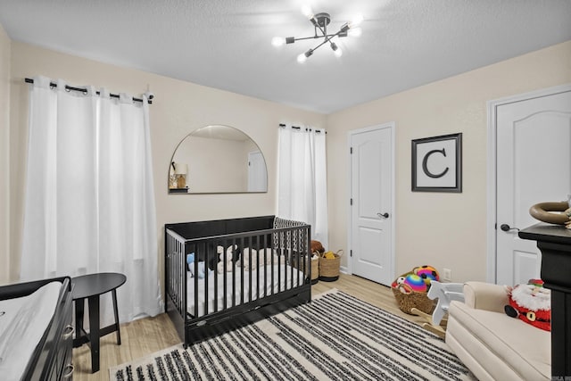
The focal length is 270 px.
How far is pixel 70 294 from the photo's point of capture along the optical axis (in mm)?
1438

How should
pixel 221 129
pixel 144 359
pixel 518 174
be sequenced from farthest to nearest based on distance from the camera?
pixel 221 129, pixel 518 174, pixel 144 359

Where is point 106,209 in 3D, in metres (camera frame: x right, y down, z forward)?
(-1.59, 0.17, 2.40)

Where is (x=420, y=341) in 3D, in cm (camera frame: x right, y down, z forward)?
(111, 124, 221)

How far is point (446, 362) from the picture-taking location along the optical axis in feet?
6.38

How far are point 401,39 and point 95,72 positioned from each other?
2631 mm

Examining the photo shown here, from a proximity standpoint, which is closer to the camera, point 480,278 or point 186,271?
point 186,271

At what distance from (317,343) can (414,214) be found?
6.20ft

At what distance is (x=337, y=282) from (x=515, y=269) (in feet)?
6.24

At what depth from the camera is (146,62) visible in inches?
97.1

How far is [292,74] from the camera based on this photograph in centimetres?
277

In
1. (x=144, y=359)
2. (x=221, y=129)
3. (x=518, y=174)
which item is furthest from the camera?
(x=221, y=129)

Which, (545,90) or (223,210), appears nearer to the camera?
(545,90)

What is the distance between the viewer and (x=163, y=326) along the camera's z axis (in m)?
2.49

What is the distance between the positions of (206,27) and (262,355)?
245 centimetres

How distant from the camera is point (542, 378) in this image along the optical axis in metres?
1.30

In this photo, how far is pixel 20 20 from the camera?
1856 mm

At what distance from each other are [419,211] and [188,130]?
2.79 m

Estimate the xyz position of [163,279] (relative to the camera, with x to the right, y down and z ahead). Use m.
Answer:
(-1.26, 0.92, 2.80)

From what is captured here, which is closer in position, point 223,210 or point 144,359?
point 144,359

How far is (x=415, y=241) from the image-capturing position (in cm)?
319

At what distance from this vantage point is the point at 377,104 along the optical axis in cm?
356

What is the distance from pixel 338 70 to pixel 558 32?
164 centimetres
